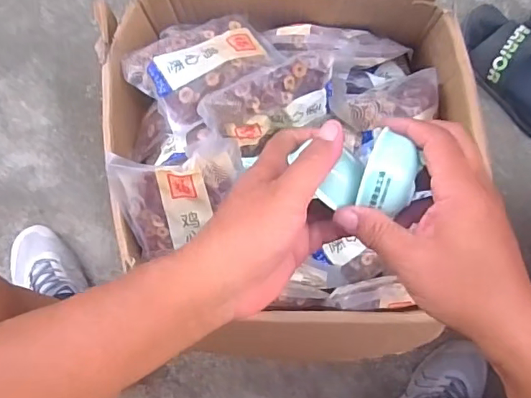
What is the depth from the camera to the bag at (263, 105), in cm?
55.6
